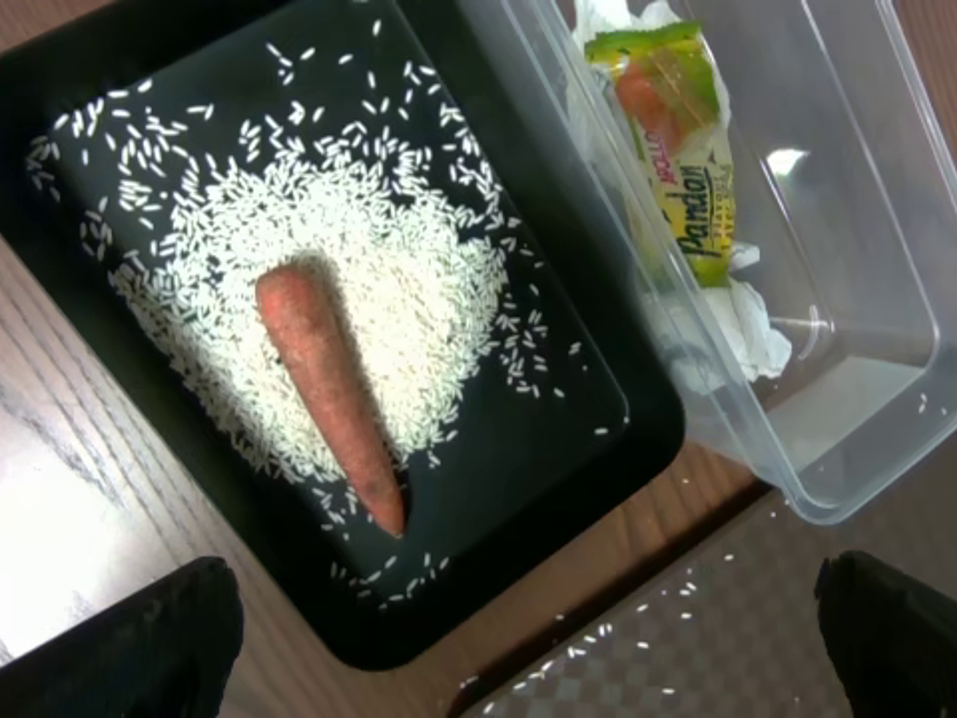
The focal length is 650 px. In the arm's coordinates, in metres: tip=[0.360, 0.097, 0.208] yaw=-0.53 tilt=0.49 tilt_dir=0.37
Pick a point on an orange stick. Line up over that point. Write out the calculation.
Orange stick: pixel (331, 389)
Spot straight below the gripper: (376, 398)
Error right in the picture ≈ -0.021 m
Error up in the picture ≈ 0.008 m
Picture right, in the arm's axes = (cos(yaw), sin(yaw)) = (cos(-0.53), sin(-0.53)) = (0.863, -0.506)
Picture up, in the arm's axes = (-sin(yaw), cos(yaw)) = (0.506, 0.863)
Move = error right · picture right + error up · picture up = -0.021 · (0.863, -0.506) + 0.008 · (0.506, 0.863) = (-0.014, 0.018) m
New position = tip + move = (0.360, 0.097) + (-0.014, 0.018) = (0.346, 0.115) m
Length of the move = √((-0.014)² + 0.018²) = 0.023 m
Lined up before the move (within 0.02 m)? 0.023 ≥ 0.02, so no
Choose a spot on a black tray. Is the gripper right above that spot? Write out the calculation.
Black tray: pixel (2, 120)
Spot straight below the gripper: (376, 398)
Error right in the picture ≈ -0.136 m
Error up in the picture ≈ 0.110 m
Picture right, in the arm's axes = (cos(yaw), sin(yaw)) = (cos(-0.53), sin(-0.53)) = (0.863, -0.506)
Picture up, in the arm's axes = (-sin(yaw), cos(yaw)) = (0.506, 0.863)
Move = error right · picture right + error up · picture up = -0.136 · (0.863, -0.506) + 0.110 · (0.506, 0.863) = (-0.062, 0.164) m
New position = tip + move = (0.360, 0.097) + (-0.062, 0.164) = (0.298, 0.261) m
Length of the move = √((-0.062)² + 0.164²) = 0.175 m
Lined up (within 0.02 m)? 0.175 ≥ 0.02, so no
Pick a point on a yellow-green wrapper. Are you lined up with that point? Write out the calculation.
Yellow-green wrapper: pixel (692, 162)
Spot straight below the gripper: (376, 398)
Error right in the picture ≈ 0.135 m
Error up in the picture ≈ 0.107 m
Picture right, in the arm's axes = (cos(yaw), sin(yaw)) = (cos(-0.53), sin(-0.53)) = (0.863, -0.506)
Picture up, in the arm's axes = (-sin(yaw), cos(yaw)) = (0.506, 0.863)
Move = error right · picture right + error up · picture up = 0.135 · (0.863, -0.506) + 0.107 · (0.506, 0.863) = (0.171, 0.024) m
New position = tip + move = (0.360, 0.097) + (0.171, 0.024) = (0.531, 0.121) m
Length of the move = √(0.171² + 0.024²) = 0.173 m
Lined up (within 0.02 m)? 0.173 ≥ 0.02, so no
